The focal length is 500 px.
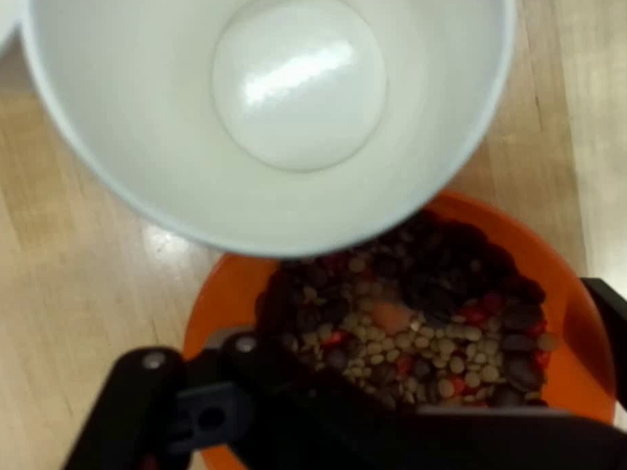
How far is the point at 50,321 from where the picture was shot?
0.699ft

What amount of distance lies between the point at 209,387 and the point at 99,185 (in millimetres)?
117

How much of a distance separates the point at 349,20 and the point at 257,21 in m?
0.028

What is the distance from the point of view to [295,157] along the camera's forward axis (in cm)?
15.5

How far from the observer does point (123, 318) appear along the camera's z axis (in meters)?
0.206

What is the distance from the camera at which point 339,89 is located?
0.152 meters

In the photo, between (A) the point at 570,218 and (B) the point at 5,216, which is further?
(B) the point at 5,216

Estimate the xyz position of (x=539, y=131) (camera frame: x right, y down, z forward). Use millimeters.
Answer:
(75, -34, 161)

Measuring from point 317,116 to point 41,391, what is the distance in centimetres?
17.1

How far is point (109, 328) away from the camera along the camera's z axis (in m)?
0.208

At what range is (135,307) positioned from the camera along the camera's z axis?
204mm

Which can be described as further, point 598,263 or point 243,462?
point 598,263

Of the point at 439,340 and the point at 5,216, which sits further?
the point at 5,216

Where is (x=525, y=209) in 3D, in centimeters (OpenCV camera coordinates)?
(7.2, -0.9, 16.6)

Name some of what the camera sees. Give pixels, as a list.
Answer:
- white cup (307,210)

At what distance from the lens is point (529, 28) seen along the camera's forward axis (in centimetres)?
15.7

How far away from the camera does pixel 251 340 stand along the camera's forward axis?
4.46 inches

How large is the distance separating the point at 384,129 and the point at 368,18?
3.3 centimetres
